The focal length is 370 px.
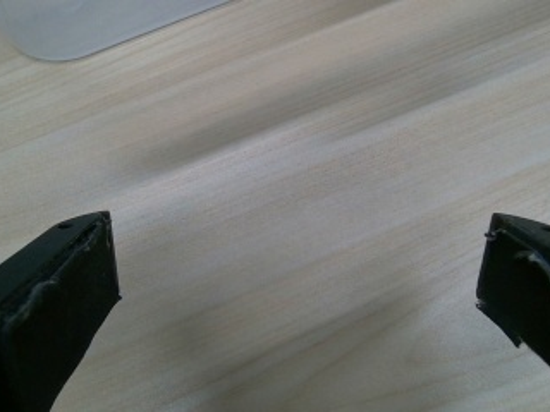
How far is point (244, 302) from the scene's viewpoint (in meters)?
0.120

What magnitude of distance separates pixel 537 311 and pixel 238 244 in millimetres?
82

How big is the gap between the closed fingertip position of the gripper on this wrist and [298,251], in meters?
0.013

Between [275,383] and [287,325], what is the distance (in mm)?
18

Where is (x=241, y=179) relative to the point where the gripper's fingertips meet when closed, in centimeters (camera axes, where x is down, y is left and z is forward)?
(-1.7, 1.8, 1.7)

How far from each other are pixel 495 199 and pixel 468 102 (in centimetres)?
3.7

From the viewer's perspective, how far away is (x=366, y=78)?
0.141 m

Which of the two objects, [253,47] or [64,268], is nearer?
[64,268]

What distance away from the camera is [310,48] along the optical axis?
0.144 meters

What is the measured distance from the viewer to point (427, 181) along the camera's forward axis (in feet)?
0.426

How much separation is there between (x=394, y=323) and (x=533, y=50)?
0.380 ft

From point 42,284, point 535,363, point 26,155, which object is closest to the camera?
point 42,284

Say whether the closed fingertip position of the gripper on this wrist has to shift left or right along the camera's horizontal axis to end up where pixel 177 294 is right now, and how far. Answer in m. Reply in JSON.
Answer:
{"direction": "left", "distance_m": 0.038}

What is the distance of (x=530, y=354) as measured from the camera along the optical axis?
0.115 metres

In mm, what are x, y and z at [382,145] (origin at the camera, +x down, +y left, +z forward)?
(-22, -38, 134)

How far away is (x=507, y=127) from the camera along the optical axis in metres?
0.135

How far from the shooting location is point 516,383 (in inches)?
4.43

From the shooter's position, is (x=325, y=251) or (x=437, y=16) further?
(x=437, y=16)

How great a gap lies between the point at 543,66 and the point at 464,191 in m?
0.060

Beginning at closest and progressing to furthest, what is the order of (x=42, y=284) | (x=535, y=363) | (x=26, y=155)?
1. (x=42, y=284)
2. (x=535, y=363)
3. (x=26, y=155)

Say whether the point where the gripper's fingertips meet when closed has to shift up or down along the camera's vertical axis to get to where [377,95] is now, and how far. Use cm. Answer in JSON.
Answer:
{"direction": "up", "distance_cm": 4.8}

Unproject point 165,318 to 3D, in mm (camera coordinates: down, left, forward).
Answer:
(36, 35, 119)

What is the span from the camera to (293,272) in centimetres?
12.2

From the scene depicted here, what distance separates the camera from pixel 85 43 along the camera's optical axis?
14.6 centimetres

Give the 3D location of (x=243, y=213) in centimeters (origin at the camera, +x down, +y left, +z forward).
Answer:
(0.3, 1.1, 12.8)
